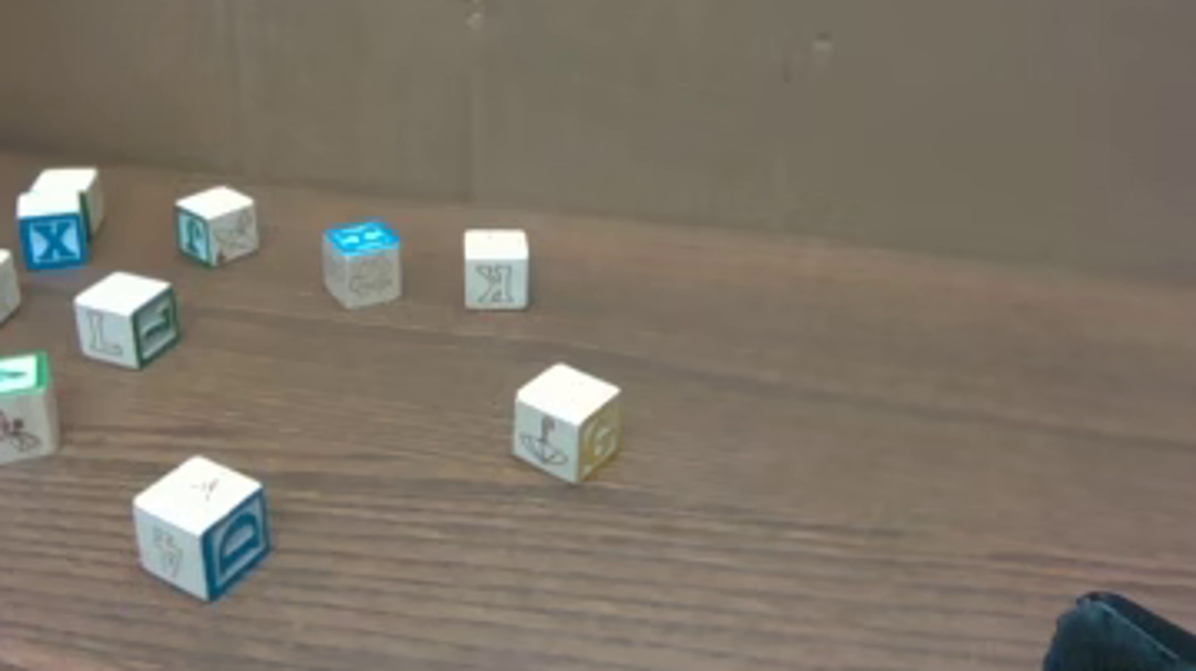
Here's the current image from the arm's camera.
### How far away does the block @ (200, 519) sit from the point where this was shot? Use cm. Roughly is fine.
approx. 34cm

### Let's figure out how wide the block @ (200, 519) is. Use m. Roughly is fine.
approx. 0.04m

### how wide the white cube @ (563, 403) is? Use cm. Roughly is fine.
approx. 4cm

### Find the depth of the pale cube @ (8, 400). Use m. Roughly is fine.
approx. 0.40m

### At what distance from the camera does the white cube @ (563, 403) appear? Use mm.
approx. 406mm

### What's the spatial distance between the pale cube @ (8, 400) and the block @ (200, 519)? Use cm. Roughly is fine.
approx. 11cm

